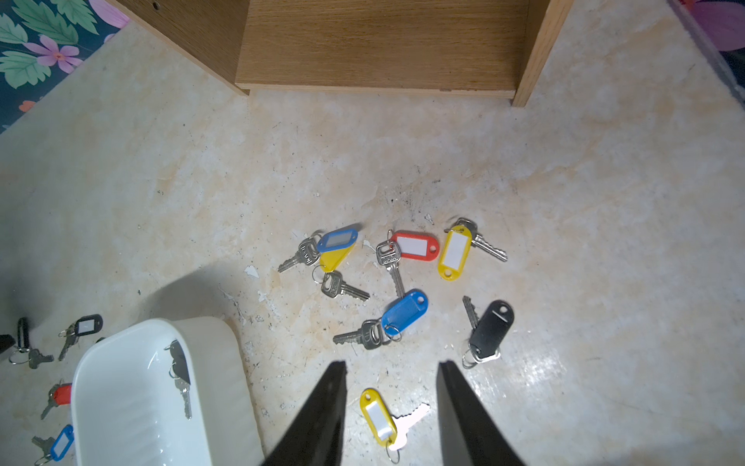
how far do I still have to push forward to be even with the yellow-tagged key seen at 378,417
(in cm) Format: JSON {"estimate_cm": 8.4}
